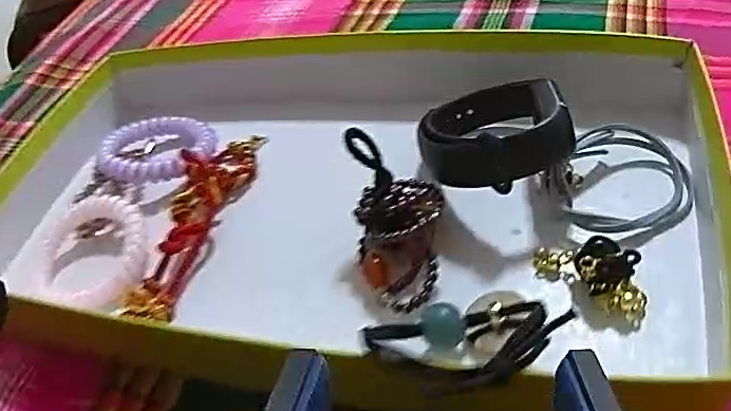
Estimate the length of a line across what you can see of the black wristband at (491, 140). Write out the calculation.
True span ≈ 5.0 cm
Edge pixels: (425, 163), (569, 115)
Span in pixels = √((569 - 425)² + (163 - 115)²) = 152 px
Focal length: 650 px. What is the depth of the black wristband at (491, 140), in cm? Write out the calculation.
Distance from the camera = focal length × true span / span in pixels = 650 × 5.0 / 152 = 21.4 cm
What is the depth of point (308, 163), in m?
0.26
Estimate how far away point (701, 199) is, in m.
0.21
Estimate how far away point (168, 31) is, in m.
0.38
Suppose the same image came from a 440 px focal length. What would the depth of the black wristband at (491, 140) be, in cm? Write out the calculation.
Distance from the camera = focal length × true span / span in pixels = 440 × 5.0 / 152 = 14.5 cm
